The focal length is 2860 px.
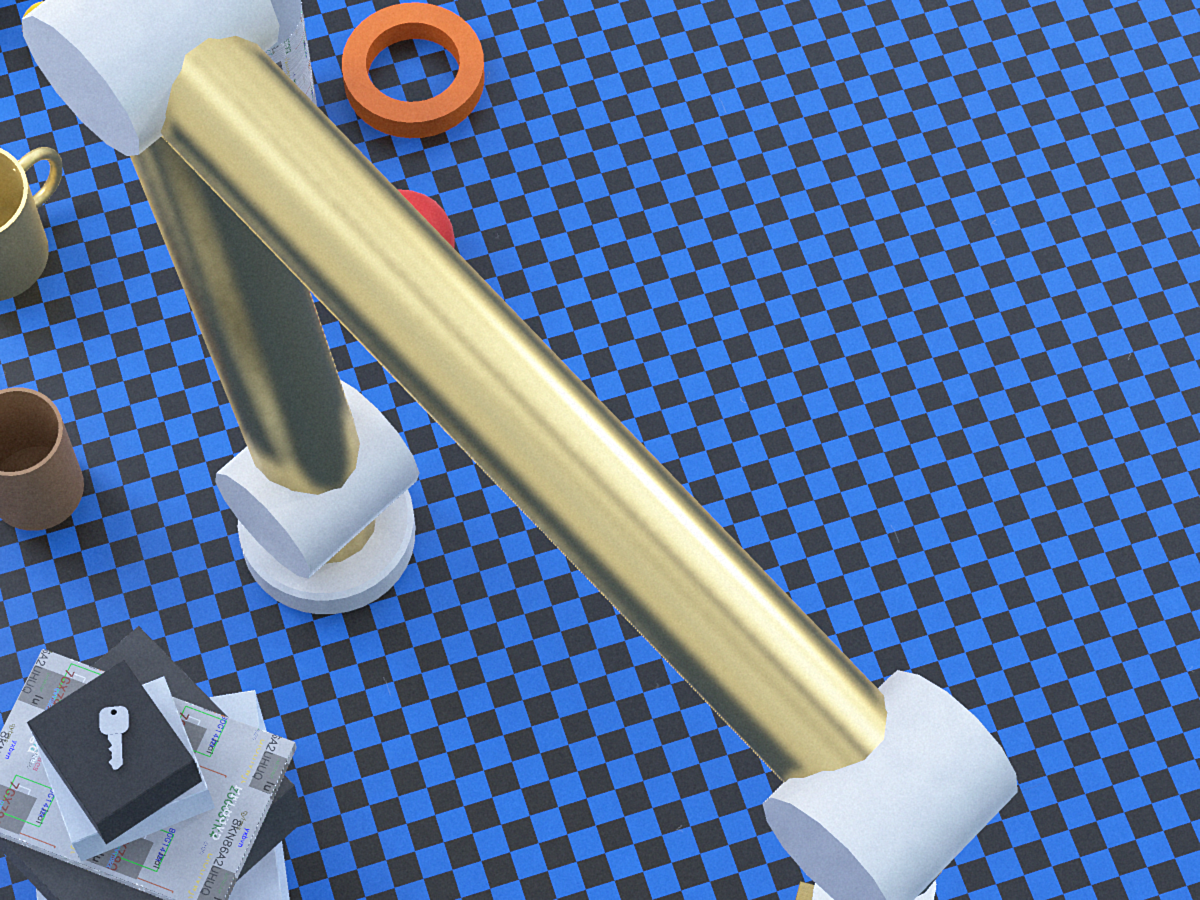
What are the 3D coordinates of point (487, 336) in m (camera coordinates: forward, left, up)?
(1.608, 0.063, 0.064)

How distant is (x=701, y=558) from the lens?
1.608 m

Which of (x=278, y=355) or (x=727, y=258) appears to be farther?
(x=727, y=258)

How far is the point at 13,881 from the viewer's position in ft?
6.685

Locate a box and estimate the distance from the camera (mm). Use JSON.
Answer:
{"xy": [89, 755], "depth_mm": 1799}

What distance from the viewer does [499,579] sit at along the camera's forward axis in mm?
2140

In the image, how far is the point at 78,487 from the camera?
84.74 inches

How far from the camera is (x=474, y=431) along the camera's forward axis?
1.614 meters

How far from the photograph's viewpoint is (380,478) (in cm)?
203.2

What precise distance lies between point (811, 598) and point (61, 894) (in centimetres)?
60.6

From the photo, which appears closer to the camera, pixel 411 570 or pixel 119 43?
pixel 119 43

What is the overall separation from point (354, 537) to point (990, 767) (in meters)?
0.630

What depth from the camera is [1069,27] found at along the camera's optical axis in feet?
7.727

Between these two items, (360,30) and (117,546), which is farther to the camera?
(360,30)

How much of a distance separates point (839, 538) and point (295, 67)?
0.554m

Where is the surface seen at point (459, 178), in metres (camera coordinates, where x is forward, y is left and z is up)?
(2.289, 0.113, 0.217)

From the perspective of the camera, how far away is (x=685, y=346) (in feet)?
7.302

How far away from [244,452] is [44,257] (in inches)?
12.45
